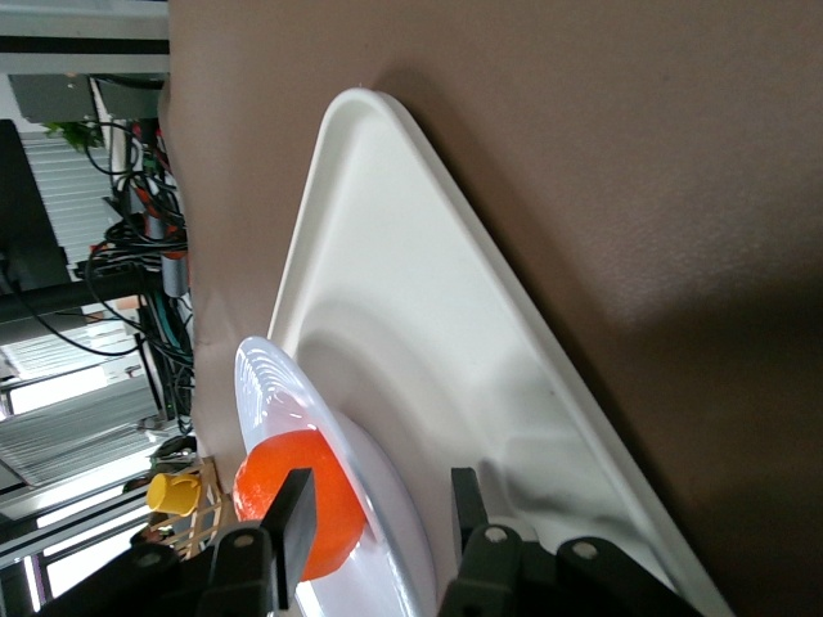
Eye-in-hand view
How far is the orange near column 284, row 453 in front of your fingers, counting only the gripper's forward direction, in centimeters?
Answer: Roughly 5.0cm.
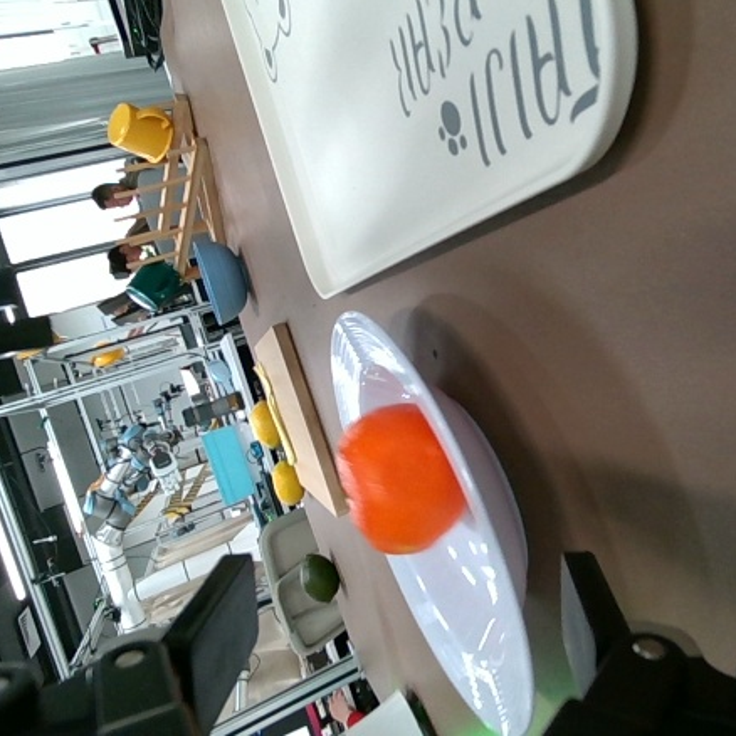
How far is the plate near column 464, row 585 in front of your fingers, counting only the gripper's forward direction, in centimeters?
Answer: Roughly 18.7cm.
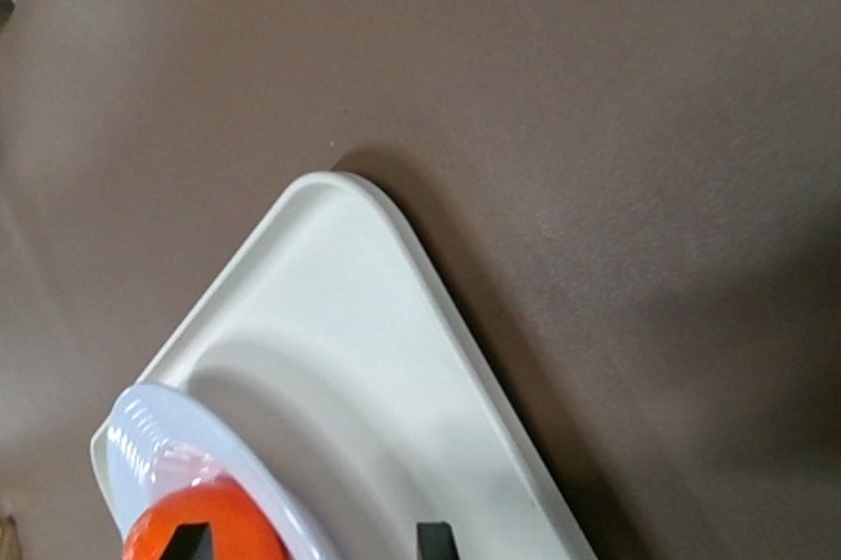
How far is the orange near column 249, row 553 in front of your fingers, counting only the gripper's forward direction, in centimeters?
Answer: Roughly 13.6cm.
